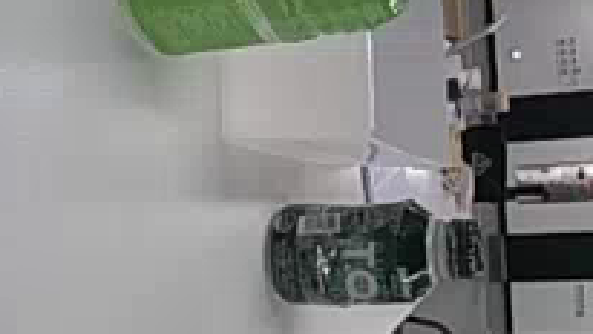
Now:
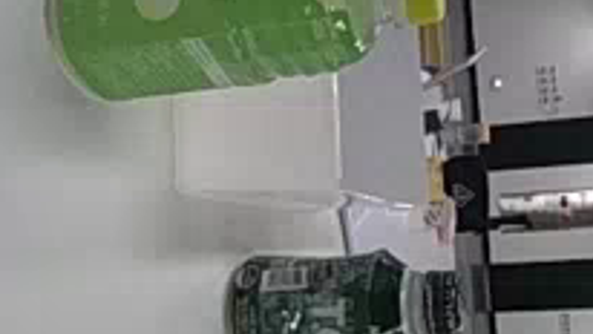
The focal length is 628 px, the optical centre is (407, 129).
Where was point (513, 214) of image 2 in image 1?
[530, 185]
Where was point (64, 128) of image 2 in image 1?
[130, 78]
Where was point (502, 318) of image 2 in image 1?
[517, 288]
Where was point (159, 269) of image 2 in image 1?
[209, 209]
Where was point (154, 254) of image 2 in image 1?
[205, 196]
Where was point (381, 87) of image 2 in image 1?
[406, 51]
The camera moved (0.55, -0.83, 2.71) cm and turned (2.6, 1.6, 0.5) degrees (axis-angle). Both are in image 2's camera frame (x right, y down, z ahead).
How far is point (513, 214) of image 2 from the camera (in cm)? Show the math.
In image 1: (530, 185)
Lens distortion: small
Without the rotation = (530, 185) rotated by (-2.6, -1.6, -0.5) degrees = (513, 213)
Shift in y = 213 - 214 = -1 px, too small to triangulate
Depth ≈ 883.6 cm
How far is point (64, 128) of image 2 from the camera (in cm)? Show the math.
In image 1: (130, 78)
Lens distortion: small
Without the rotation = (130, 78) rotated by (-2.6, -1.6, -0.5) degrees = (109, 109)
Shift in x = 109 - 64 = 45 px
Pixels from centre = 109 - 407 = -298 px
Depth = (focal length * move right - pixels from centre * move ahead) / shift = (628 * 0.55 - (-298) * 2.71) / 45 = (345.4 - (-807.58)) / 45 = 1152.98 / 45 = 25.6 cm
